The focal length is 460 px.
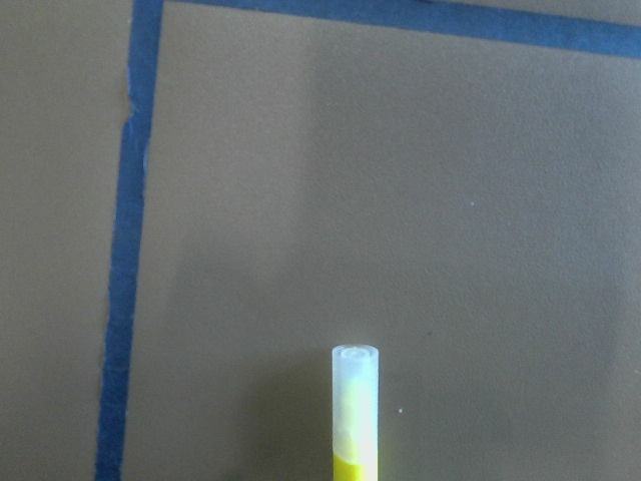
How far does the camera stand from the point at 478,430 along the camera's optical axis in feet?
0.553

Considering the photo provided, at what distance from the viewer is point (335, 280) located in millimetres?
164

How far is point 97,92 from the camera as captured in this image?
159mm

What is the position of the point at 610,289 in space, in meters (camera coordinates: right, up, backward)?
(0.101, -0.018, -0.162)

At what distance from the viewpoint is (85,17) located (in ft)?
0.512

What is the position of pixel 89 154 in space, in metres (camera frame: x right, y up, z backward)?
(-0.081, 0.029, -0.161)

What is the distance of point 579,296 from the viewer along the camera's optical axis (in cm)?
16.3

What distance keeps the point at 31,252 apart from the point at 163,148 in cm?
6.1

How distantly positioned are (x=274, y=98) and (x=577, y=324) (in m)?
0.132

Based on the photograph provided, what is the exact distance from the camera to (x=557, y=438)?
0.168 metres

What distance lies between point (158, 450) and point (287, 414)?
1.98 inches

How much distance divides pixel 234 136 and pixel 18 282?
0.309 ft

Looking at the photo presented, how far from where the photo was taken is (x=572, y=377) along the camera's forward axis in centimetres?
16.6

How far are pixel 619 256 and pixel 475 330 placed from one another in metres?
0.056

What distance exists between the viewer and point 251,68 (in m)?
0.157

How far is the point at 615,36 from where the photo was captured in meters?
0.154

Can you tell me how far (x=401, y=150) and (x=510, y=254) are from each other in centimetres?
5.3

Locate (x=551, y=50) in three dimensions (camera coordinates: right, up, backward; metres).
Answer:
(0.077, 0.063, -0.154)
